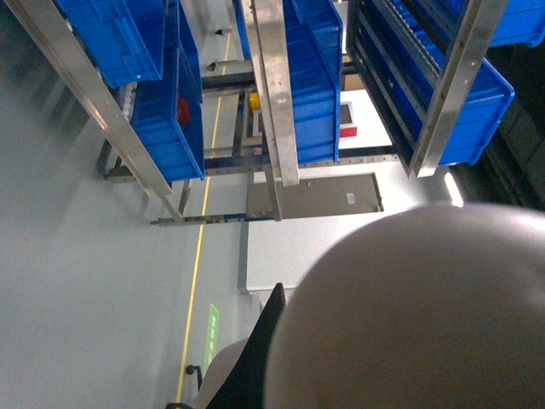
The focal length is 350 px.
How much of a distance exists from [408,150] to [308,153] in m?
0.461

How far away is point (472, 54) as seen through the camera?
36.98 inches

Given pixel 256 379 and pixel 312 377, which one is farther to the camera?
pixel 256 379

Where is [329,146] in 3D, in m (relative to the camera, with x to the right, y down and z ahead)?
(0.186, -0.252, 1.299)

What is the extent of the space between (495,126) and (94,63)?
4.423 feet

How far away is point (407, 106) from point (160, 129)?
1.023 meters

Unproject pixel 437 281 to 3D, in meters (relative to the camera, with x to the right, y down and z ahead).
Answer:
(0.029, 0.013, 0.064)

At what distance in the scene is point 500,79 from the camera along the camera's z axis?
1.083m

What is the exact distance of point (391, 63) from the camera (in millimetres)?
1469

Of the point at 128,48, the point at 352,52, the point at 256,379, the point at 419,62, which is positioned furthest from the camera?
the point at 352,52

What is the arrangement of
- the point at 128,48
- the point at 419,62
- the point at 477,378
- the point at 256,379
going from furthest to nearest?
1. the point at 419,62
2. the point at 128,48
3. the point at 256,379
4. the point at 477,378

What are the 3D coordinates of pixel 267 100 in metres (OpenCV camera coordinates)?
(-0.041, -0.355, 1.077)

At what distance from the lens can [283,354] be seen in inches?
2.92

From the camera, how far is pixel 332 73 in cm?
114.3

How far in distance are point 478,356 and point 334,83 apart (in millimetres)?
1151

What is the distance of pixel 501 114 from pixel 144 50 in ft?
3.827

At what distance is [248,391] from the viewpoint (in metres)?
0.087

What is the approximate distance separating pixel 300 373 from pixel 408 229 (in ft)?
0.124

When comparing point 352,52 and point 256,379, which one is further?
point 352,52

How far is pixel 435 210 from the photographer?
0.253 feet

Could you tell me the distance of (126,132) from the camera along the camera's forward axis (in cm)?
118.6

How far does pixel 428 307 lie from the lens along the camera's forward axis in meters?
0.062
